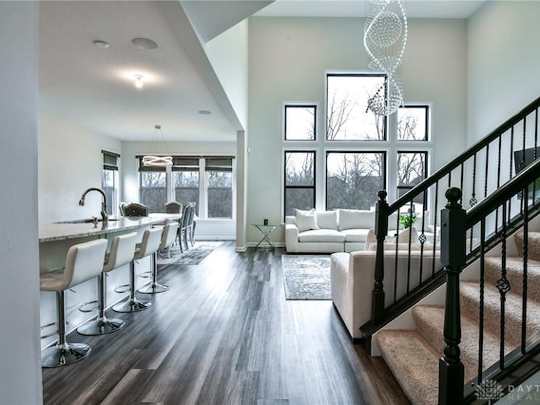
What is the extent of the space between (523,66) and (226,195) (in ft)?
23.7

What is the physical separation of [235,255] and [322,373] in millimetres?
4552

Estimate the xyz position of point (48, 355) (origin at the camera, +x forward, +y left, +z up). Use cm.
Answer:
(236, 162, -112)

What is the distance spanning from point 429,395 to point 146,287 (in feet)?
11.6

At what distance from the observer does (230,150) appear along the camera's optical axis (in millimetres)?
8956

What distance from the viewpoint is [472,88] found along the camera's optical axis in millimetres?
7649

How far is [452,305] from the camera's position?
138 cm

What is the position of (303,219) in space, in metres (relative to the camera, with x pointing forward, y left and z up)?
(7.22, -0.77, -0.38)

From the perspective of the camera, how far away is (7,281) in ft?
2.82

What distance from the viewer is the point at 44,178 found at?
6232 mm

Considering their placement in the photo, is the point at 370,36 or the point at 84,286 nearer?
the point at 84,286

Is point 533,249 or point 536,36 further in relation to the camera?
point 536,36

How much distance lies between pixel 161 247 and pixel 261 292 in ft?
4.47

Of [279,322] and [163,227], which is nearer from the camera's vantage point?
[279,322]

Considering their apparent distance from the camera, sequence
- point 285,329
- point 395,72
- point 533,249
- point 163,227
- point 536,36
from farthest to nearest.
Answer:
point 395,72 > point 536,36 > point 163,227 > point 285,329 > point 533,249

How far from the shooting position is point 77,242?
2965 millimetres

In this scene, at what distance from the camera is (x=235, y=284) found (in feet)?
14.2

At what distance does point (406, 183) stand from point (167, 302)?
259 inches

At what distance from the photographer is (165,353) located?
2434 mm

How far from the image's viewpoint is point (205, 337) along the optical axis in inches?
106

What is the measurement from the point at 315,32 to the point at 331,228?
4.94 meters

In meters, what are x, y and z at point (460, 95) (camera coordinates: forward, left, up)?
(7.94, -4.84, 2.72)

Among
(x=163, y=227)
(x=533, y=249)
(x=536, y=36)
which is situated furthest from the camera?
(x=536, y=36)
